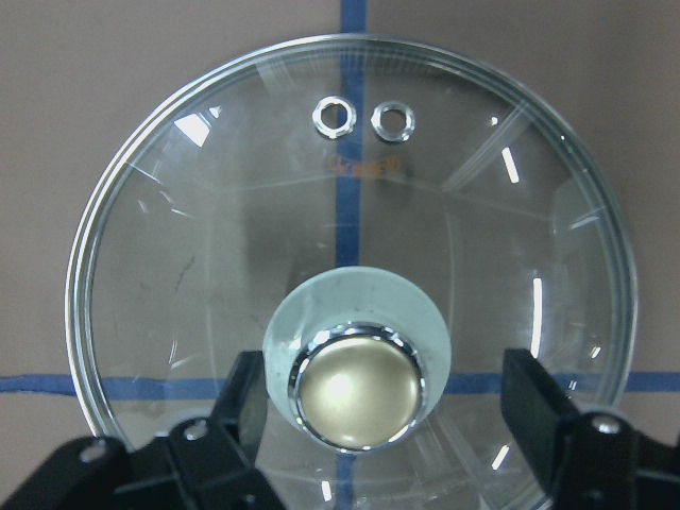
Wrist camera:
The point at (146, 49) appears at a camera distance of 8 inches.
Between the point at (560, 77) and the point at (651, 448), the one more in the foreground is the point at (651, 448).
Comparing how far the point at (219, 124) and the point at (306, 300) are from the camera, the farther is the point at (219, 124).
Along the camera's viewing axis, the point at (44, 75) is 8 inches out.
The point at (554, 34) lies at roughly 8 inches from the camera.
